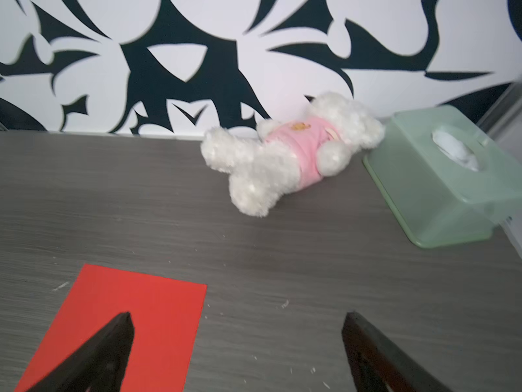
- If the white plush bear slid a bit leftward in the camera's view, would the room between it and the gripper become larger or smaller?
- Smaller.
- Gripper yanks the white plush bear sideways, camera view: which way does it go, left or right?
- Left.
